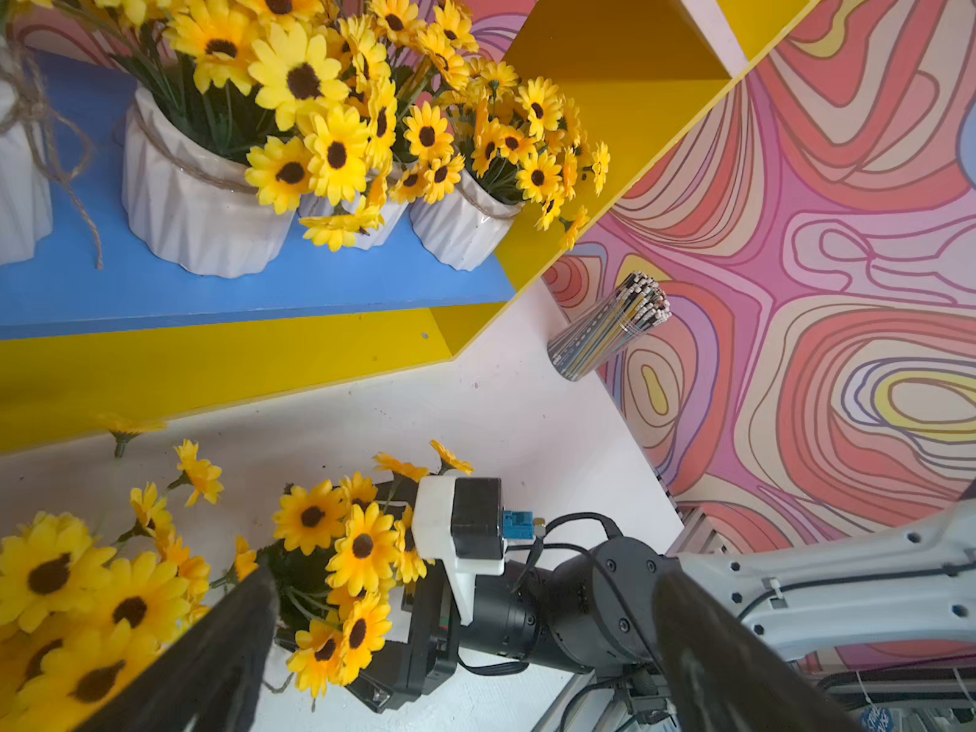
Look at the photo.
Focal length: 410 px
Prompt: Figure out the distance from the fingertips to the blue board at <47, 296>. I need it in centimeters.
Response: About 24.6 centimeters.

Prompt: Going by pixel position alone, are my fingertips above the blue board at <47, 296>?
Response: No.

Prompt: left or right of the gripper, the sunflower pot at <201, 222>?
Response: Confirmed: left.

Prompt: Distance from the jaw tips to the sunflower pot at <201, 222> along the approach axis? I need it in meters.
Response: Approx. 0.170 meters.

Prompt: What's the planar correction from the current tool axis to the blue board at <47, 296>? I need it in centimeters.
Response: It's 20.6 centimeters left and 2.3 centimeters up in the gripper's frame.

